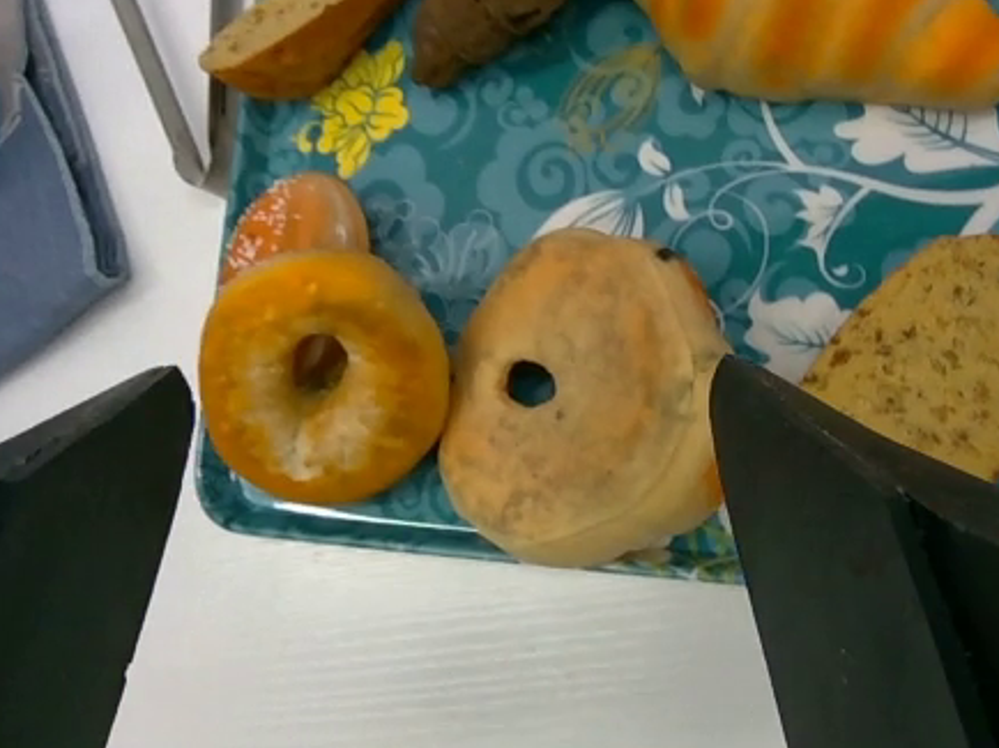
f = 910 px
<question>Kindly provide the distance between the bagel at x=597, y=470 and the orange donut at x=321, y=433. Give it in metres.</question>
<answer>0.100</answer>
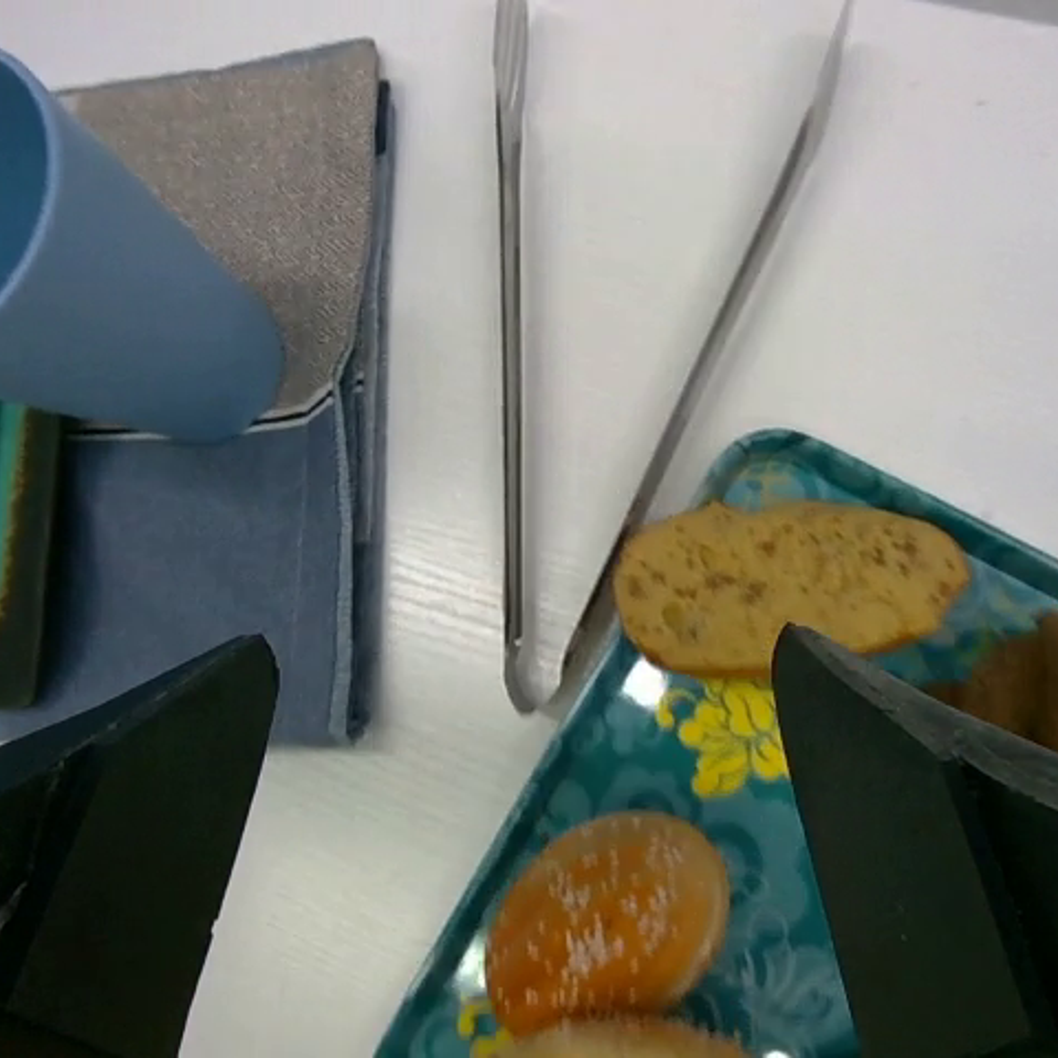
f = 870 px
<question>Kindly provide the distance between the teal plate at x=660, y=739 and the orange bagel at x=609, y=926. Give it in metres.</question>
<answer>0.072</answer>
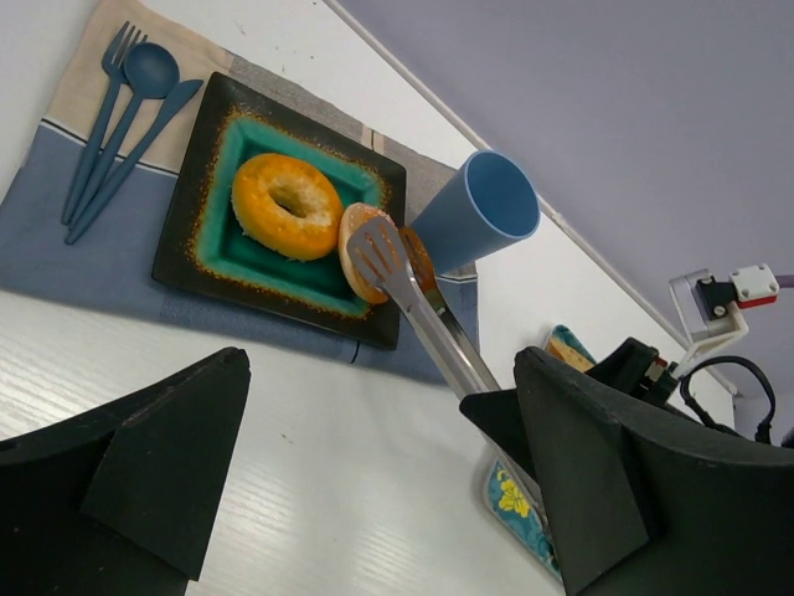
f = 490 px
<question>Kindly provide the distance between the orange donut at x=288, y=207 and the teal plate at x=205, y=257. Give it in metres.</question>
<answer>0.080</answer>
